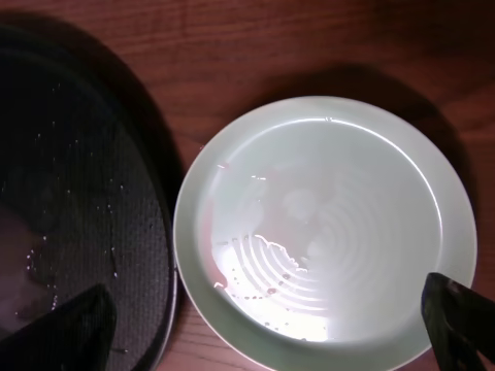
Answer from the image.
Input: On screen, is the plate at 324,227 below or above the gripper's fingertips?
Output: above
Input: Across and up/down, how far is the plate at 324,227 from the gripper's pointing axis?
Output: 4.4 centimetres to the right; 5.0 centimetres down
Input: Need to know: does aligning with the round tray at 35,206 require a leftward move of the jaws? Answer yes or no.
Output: yes
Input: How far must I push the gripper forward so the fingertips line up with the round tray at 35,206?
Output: 18.5 centimetres
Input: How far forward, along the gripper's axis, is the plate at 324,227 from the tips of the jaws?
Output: 12.3 centimetres
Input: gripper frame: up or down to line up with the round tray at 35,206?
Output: down
